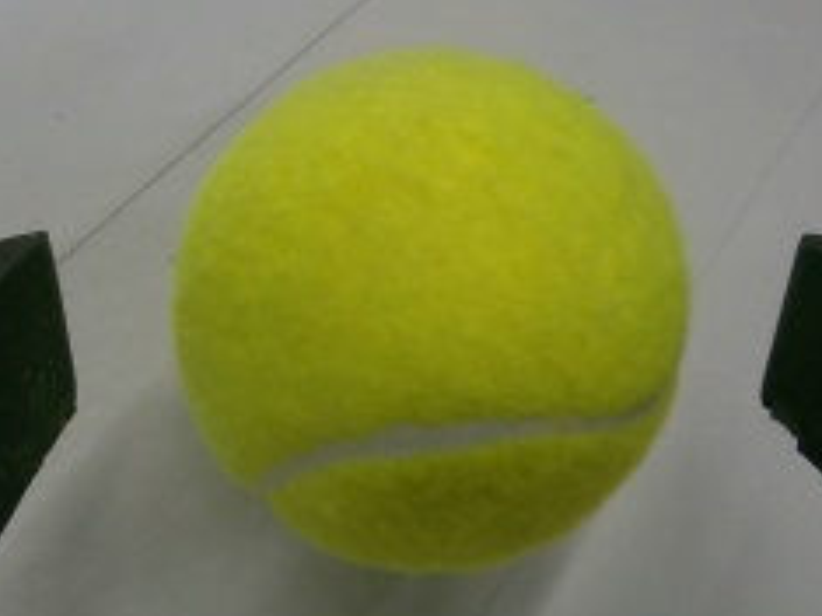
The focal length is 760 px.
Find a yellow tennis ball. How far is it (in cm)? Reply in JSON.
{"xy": [431, 309], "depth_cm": 7.1}
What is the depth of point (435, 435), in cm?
7.4
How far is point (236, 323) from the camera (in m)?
0.079
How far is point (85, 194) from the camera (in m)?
0.135
